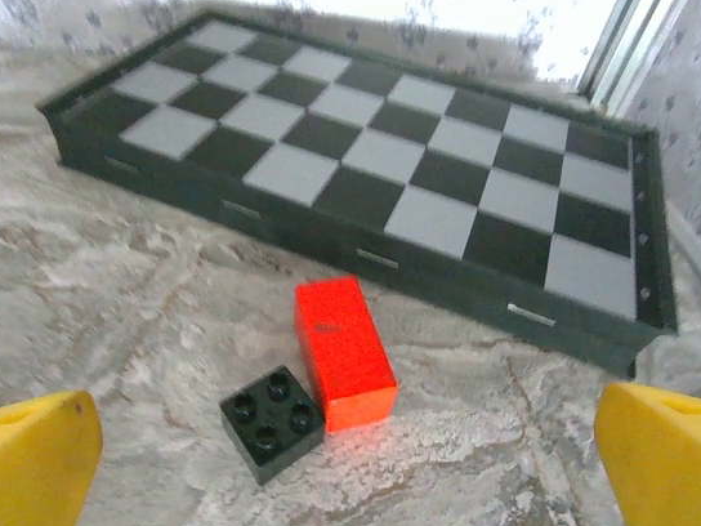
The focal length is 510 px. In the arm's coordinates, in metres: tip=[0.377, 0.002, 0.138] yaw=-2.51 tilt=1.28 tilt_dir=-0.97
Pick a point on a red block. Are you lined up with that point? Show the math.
Red block: at (355, 383)
Going straight down, the gripper lands: below the picture
Error right in the picture ≈ 0.012 m
Error up in the picture ≈ 0.061 m
Picture right, in the arm's axes = (cos(yaw), sin(yaw)) = (cos(-2.51), sin(-2.51)) = (-0.807, -0.590)
Picture up, in the arm's axes = (-sin(yaw), cos(yaw)) = (0.590, -0.807)
Move = error right * picture right + error up * picture up = 0.012 * (-0.807, -0.590) + 0.061 * (0.590, -0.807) = (0.026, -0.056) m
Target = tip + move = (0.377, 0.002) + (0.026, -0.056) = (0.403, -0.054) m
Length of the move = sqrt(0.026^2 + (-0.056)^2) = 0.062 m
Lined up (within 0.02 m)? 0.062 >= 0.02, so no
